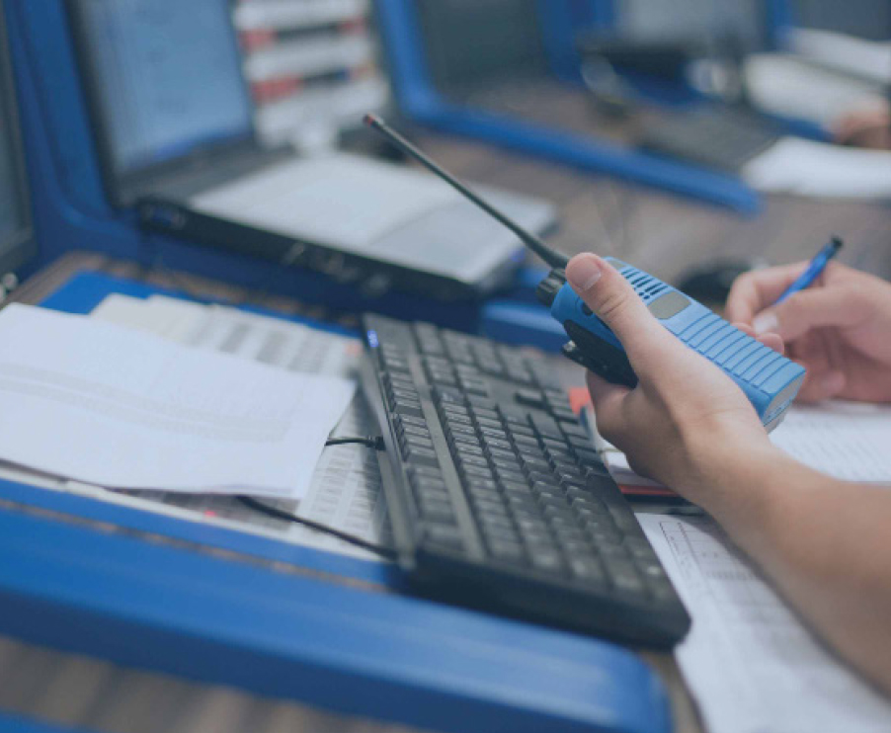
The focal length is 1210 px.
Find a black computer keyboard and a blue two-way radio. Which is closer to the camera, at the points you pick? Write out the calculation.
Black computer keyboard: pixel (508, 490), depth ≈ 64.6 cm
Blue two-way radio: pixel (661, 301), depth ≈ 71.6 cm
Comparison: 64.6 < 71.6
Closer: black computer keyboard
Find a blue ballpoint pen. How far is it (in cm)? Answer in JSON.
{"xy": [813, 269], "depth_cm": 82.5}
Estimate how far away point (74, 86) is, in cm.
84.2
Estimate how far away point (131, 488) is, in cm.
63.4
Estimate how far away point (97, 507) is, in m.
0.623
